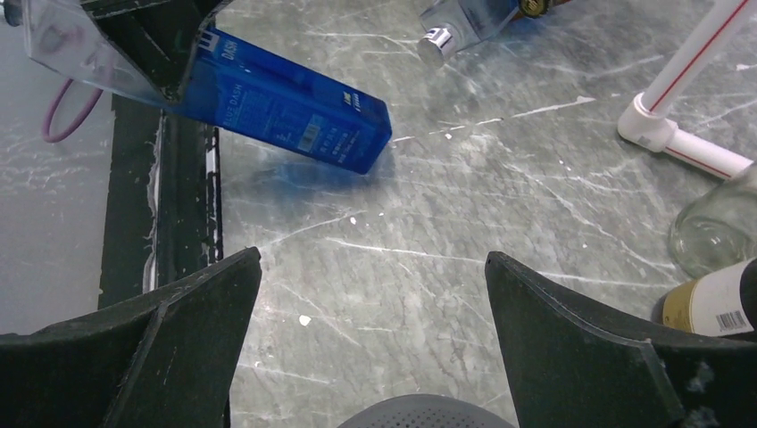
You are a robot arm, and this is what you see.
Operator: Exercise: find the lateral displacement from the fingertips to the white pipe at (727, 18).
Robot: Relative to the jaws, the side-to-side position of the white pipe at (727, 18) is 25 centimetres right.
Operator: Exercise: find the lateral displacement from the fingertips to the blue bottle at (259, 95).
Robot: Relative to the jaws, the side-to-side position of the blue bottle at (259, 95) is 10 centimetres left.
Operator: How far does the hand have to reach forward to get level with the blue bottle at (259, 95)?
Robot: In the gripper's forward direction, the gap from the tips to the blue bottle at (259, 95) measures 19 centimetres.
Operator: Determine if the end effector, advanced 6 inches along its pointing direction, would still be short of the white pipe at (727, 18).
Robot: Yes
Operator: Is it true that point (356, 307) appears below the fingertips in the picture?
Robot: Yes.
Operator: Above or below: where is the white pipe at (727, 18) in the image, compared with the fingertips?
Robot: The white pipe at (727, 18) appears above the fingertips in the image.
